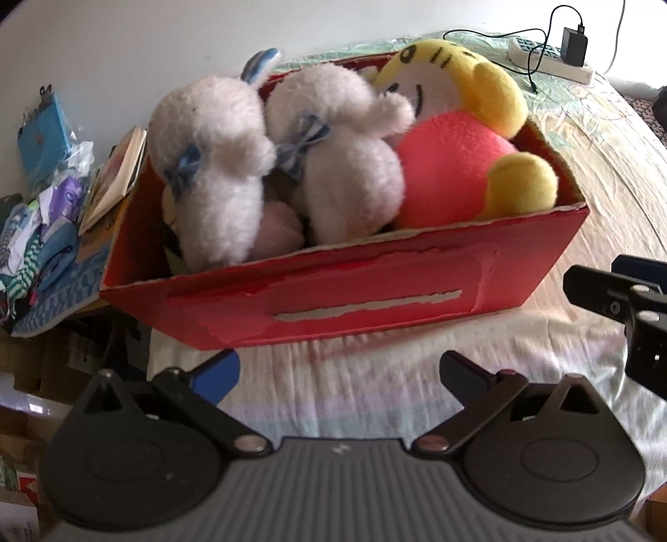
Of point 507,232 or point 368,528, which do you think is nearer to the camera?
point 368,528

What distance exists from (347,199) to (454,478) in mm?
123

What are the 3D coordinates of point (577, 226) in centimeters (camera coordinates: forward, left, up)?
(12.7, -12.2, 2.7)

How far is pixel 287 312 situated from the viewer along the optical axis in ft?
0.61

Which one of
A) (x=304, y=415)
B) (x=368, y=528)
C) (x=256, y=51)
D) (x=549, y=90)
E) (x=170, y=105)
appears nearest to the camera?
(x=368, y=528)

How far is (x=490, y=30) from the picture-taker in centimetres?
44.8

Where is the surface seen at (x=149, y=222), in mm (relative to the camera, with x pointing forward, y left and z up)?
(208, 153, 43)

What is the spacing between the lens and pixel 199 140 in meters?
0.14

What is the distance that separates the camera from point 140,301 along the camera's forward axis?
0.529 feet

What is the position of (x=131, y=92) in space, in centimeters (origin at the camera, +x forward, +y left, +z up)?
(48.6, 48.3, 42.1)

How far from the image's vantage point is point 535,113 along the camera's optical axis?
323 millimetres

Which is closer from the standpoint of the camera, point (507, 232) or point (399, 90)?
point (507, 232)

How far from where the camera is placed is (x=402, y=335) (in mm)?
234

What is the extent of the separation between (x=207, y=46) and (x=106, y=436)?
0.68 metres

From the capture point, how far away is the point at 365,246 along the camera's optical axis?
0.13 meters

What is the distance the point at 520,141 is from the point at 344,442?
19.0 cm

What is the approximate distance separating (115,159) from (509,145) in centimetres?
61.5

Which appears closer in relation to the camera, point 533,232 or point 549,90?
point 533,232

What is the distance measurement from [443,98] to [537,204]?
86 mm

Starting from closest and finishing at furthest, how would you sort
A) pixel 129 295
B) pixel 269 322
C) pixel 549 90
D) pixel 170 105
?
pixel 170 105 → pixel 129 295 → pixel 269 322 → pixel 549 90

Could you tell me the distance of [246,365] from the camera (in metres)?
0.25

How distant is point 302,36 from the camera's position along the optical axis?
47.0 centimetres

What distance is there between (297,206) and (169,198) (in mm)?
107
